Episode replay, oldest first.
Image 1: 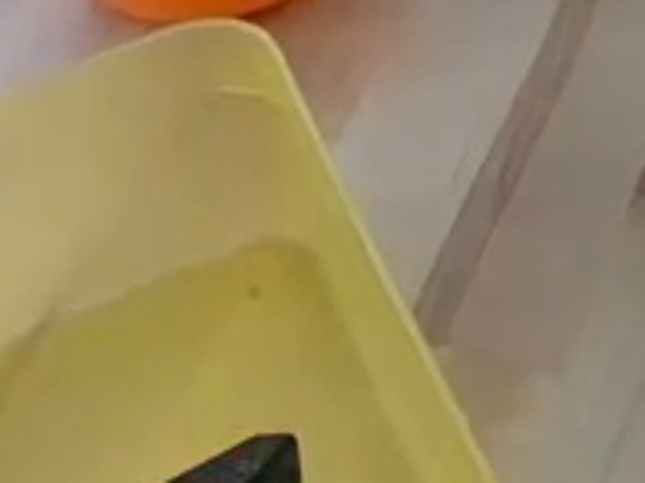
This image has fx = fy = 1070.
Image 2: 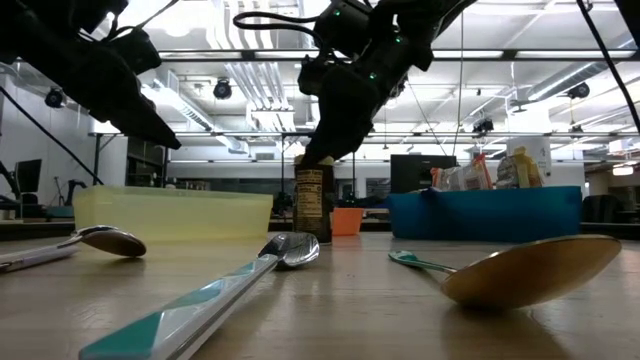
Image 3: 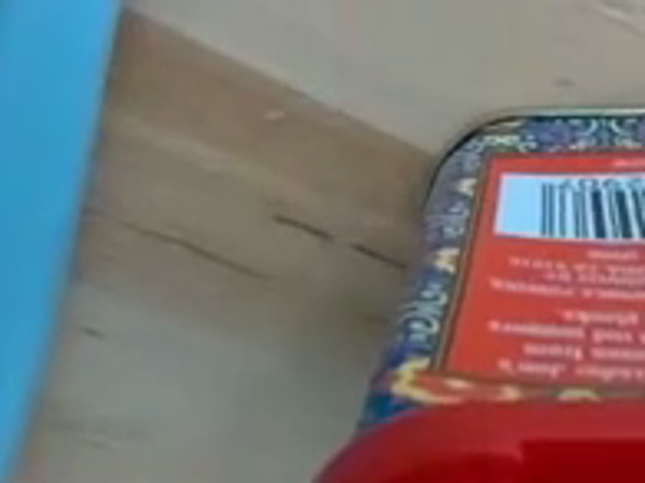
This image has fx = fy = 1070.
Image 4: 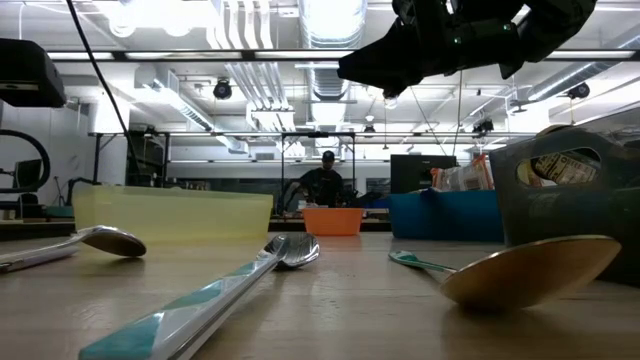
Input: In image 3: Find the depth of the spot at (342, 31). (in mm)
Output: 123 mm
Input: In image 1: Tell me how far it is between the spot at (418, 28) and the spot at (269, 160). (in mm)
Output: 87 mm
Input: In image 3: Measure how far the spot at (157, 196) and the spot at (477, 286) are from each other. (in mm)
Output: 66 mm
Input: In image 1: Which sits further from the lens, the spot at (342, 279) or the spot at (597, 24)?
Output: the spot at (597, 24)
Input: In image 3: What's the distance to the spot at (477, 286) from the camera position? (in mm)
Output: 73 mm
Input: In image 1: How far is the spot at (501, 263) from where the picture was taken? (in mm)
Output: 279 mm
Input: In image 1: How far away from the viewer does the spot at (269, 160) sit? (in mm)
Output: 281 mm
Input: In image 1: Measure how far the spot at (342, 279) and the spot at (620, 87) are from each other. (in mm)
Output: 102 mm
